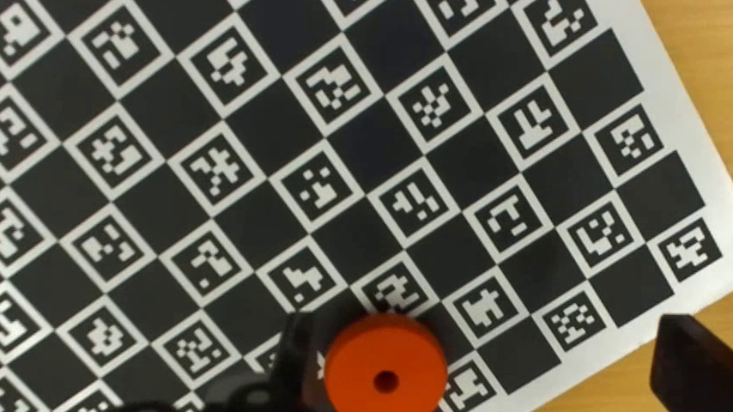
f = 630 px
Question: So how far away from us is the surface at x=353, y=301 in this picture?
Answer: 7.5 in.

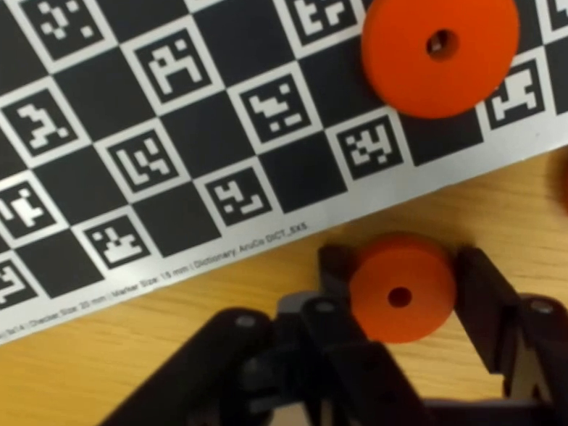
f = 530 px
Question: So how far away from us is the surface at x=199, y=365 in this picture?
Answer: 4.1 in.

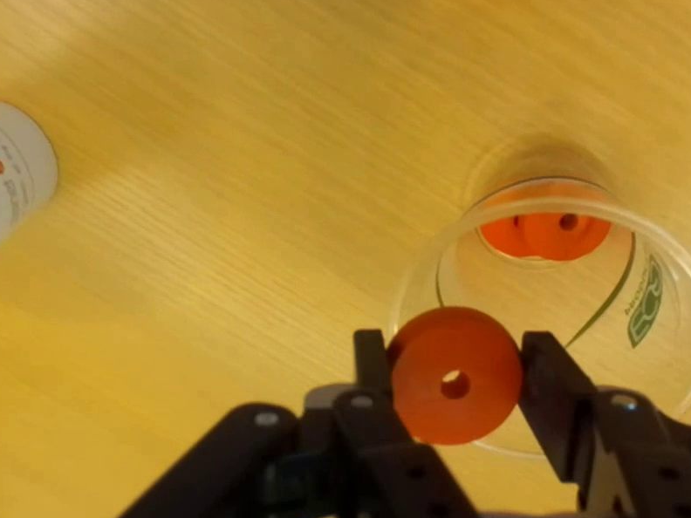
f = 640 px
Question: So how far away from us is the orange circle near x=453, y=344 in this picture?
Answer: 6.3 in.

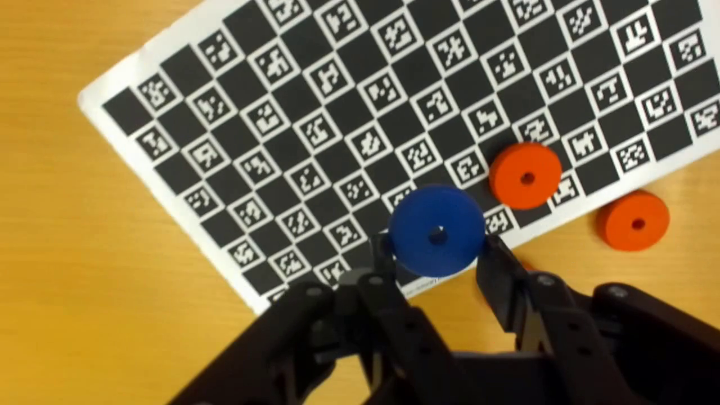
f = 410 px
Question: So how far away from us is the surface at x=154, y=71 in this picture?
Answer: 8.3 in.

